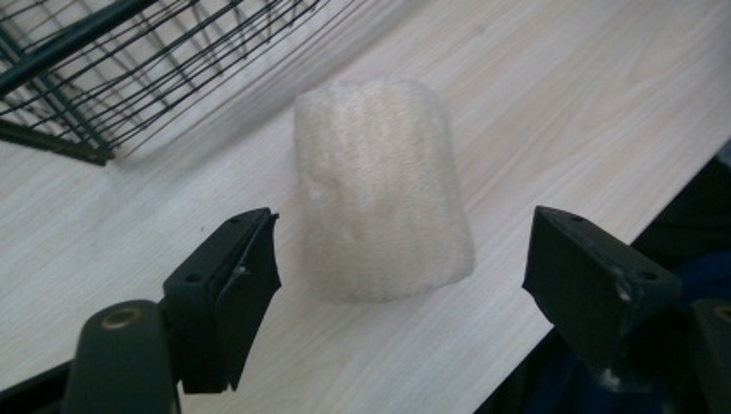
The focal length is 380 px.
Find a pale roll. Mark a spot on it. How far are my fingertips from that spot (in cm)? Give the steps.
Where the fingertips would meet: at (397, 232), depth ≈ 11.4 cm
Pale roll: at (380, 188), depth ≈ 12.4 cm
Ahead = object depth - fingertip depth = 12.4 - 11.4 = 1.0 cm
Right of the fingertips ≈ -0.5 cm
Down from the fingertips ≈ -1.4 cm
Total distance = sqrt(ahead^2 + right^2 + down^2) = sqrt(1.0^2 + (-0.5)^2 + (-1.4)^2) = 1.8 cm
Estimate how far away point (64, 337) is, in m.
0.158
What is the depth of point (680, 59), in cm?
23.0
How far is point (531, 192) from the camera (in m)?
0.206
